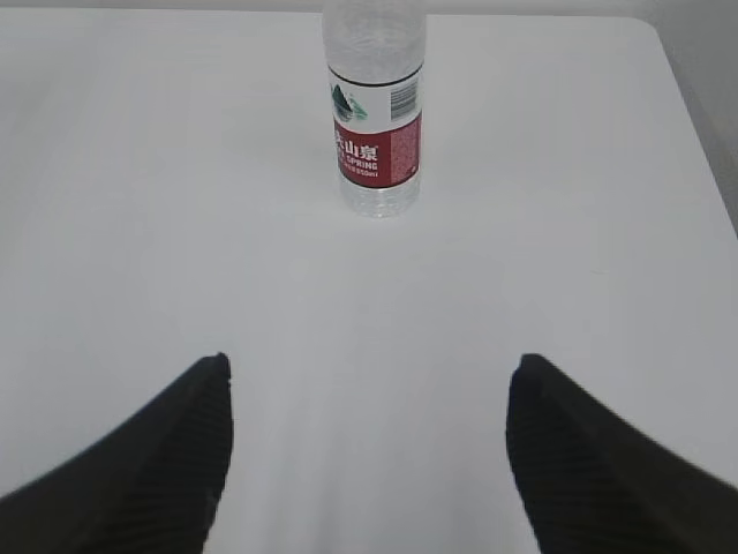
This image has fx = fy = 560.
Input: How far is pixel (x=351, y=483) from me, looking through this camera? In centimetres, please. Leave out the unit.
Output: 32.0
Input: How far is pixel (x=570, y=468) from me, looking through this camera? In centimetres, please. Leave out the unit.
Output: 8.9
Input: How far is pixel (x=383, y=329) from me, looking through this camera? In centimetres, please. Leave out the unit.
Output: 37.9
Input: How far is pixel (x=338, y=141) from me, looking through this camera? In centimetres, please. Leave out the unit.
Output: 40.0
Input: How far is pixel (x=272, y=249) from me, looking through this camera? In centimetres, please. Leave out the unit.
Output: 42.3
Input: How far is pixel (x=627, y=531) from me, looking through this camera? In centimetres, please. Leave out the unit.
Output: 7.3
